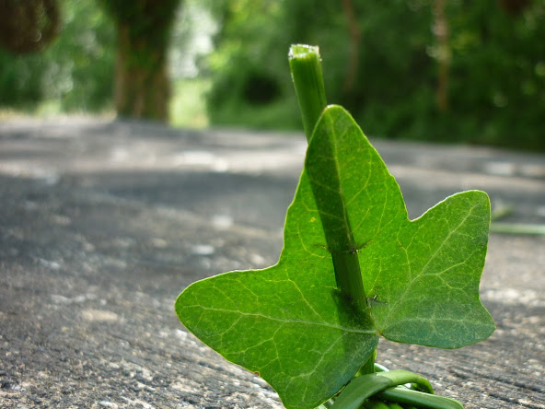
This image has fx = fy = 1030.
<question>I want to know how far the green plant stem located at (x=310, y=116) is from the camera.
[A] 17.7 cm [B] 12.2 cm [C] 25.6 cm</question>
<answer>[A] 17.7 cm</answer>
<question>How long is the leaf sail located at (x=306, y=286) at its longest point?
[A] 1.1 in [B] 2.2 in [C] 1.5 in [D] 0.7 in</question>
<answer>[B] 2.2 in</answer>
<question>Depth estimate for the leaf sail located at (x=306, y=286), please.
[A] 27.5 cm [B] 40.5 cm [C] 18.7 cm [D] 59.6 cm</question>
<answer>[C] 18.7 cm</answer>
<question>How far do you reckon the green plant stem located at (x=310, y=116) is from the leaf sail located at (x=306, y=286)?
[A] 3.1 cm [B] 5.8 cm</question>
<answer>[A] 3.1 cm</answer>
